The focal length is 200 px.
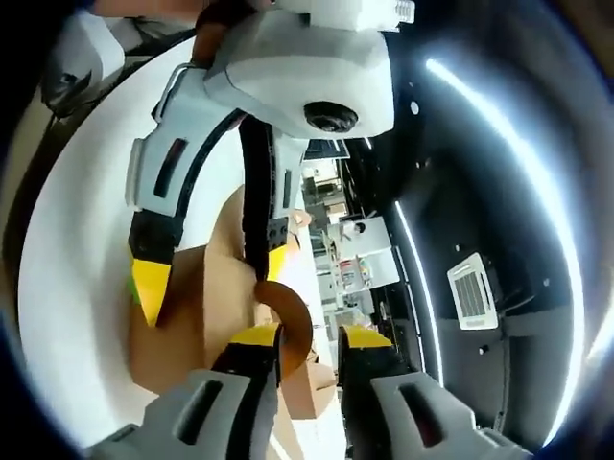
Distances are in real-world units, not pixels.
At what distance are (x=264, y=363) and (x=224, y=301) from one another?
5.1cm

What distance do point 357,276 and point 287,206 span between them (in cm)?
404.0

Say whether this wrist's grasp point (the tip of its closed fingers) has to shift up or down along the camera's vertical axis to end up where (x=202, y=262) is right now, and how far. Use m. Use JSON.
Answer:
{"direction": "up", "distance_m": 0.037}

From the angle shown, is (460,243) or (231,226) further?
(460,243)

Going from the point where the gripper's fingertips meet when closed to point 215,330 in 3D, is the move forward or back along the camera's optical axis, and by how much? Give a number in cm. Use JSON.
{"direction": "back", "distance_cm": 3.7}

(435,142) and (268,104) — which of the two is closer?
(268,104)

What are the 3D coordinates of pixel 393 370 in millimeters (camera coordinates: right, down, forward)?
(33, 55, 60)

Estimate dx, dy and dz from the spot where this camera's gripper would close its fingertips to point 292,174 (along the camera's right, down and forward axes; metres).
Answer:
(-0.025, -0.095, 0.010)

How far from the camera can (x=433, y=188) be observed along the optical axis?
2679 millimetres

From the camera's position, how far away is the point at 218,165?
11.52 inches

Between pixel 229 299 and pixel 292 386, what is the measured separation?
0.206 metres

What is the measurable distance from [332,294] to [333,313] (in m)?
0.551

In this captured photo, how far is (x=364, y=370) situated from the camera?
0.063m

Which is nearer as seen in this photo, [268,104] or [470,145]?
[268,104]

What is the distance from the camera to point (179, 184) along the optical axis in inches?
2.87

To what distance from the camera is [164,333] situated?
0.082m

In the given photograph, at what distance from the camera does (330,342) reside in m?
2.454

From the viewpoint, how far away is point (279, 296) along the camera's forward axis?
0.430 ft

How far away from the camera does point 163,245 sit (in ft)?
0.241

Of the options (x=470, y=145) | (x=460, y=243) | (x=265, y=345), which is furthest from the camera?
(x=460, y=243)

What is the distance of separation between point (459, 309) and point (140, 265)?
3123 mm

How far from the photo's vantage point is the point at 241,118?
9.4cm

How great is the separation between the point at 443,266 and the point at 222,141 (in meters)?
3.416

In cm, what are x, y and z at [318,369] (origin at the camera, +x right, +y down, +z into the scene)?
(1.0, 20.4, 24.4)

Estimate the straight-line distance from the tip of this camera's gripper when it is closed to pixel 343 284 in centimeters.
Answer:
393.5

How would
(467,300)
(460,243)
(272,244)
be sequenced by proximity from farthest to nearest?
(460,243) → (467,300) → (272,244)

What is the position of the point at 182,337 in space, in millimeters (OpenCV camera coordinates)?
(-69, 58, 81)
